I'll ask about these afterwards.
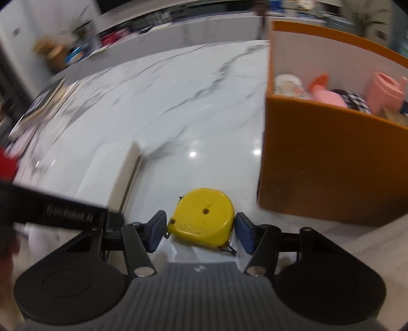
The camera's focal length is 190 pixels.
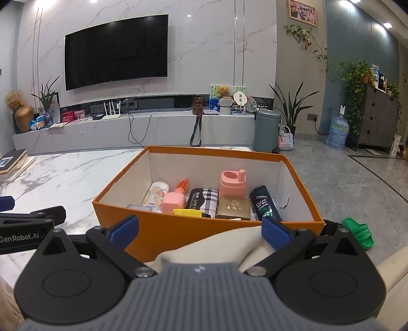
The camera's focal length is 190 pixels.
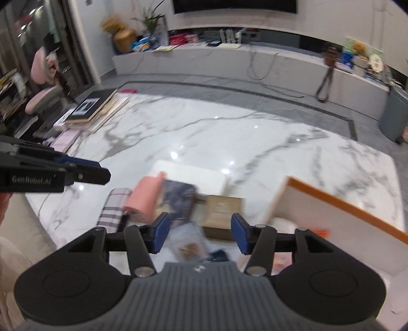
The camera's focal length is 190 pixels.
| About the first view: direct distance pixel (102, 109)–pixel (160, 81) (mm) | 149 |
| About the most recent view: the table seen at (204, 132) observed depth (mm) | 484 |
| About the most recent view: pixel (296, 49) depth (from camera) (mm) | 1303 |
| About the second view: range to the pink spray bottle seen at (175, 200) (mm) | 344 |
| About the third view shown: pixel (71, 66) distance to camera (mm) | 1891 |
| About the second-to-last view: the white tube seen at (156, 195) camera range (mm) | 386 |
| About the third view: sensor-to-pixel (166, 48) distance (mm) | 1688 |
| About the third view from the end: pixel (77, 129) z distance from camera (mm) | 361 |
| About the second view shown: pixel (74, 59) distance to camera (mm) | 1486 |
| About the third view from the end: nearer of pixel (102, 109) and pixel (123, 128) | pixel (123, 128) |
